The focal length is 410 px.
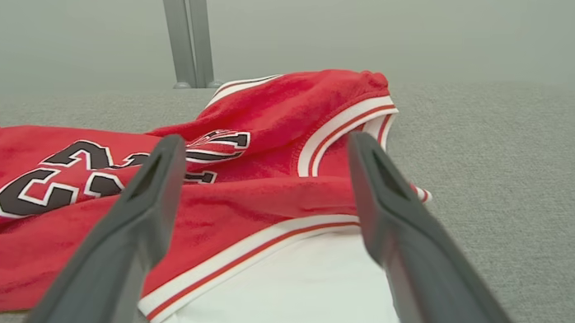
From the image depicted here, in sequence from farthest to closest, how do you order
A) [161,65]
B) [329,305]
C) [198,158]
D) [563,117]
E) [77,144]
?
[161,65] > [563,117] > [77,144] > [198,158] > [329,305]

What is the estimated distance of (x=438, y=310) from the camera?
0.07 meters

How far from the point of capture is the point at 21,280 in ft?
0.76

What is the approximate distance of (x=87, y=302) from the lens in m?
0.07

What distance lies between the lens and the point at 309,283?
9.94 inches

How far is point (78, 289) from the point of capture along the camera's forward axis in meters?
0.07

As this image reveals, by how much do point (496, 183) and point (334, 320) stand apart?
0.18m

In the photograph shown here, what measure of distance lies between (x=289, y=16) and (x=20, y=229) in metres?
0.58

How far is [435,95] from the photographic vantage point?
0.46 metres

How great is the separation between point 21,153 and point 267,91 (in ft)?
0.66

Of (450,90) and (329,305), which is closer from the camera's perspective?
(329,305)

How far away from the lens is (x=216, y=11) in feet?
2.30

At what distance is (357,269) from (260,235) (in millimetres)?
62

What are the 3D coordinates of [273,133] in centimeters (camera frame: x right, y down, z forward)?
(-1.0, -2.1, 31.4)

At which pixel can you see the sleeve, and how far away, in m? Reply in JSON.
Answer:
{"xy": [284, 320], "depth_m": 0.234}

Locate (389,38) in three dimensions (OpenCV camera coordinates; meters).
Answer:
(0.186, -0.225, 0.740)

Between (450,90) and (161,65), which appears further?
(161,65)

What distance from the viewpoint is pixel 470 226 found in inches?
11.70
